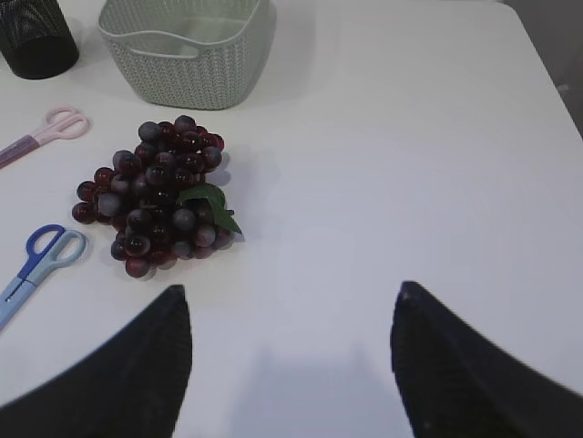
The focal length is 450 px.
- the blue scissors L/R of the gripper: left
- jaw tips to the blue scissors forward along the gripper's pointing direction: 22.1 cm
